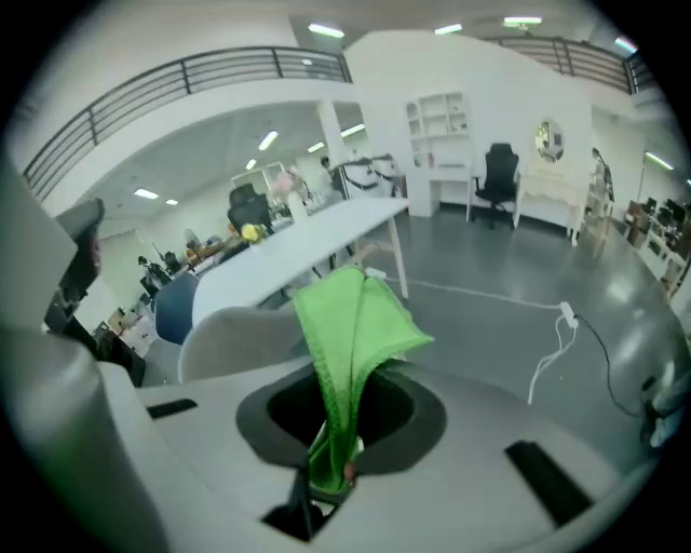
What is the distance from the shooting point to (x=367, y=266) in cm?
174.7

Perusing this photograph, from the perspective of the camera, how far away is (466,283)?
3.765 feet

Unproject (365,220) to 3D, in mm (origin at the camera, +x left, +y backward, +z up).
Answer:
(-99, -739, 251)

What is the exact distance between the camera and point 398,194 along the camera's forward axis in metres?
2.606

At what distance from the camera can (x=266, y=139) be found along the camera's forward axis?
9.581 ft

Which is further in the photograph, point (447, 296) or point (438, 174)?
point (438, 174)

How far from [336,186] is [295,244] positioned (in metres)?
2.277

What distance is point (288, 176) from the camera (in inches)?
25.70

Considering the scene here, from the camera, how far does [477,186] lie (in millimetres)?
1778

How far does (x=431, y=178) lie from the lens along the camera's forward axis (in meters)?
2.026

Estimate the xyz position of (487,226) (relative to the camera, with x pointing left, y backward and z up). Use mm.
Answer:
(-1947, -1753, 655)

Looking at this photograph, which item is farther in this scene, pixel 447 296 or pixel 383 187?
pixel 383 187

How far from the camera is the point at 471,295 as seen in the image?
3.436 ft

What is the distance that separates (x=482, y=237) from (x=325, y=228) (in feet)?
6.383

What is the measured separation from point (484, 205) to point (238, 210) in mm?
3378

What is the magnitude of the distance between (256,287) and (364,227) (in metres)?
0.479

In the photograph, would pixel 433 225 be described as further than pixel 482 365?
Yes

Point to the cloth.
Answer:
(351, 325)
